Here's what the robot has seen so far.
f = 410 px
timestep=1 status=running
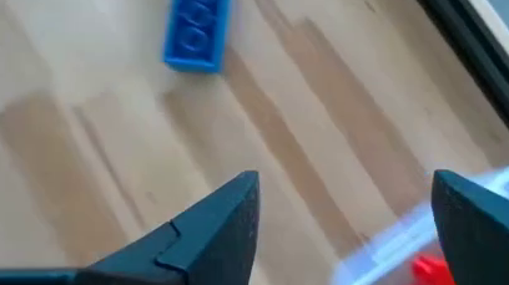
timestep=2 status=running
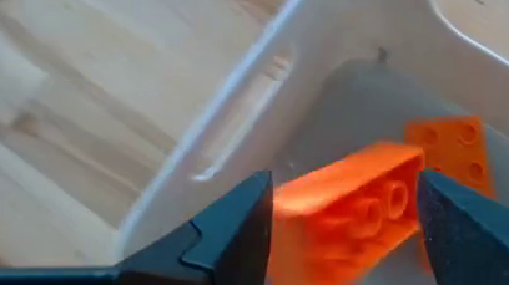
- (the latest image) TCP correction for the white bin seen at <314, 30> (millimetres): 10 left; 33 up
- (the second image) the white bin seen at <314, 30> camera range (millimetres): 153
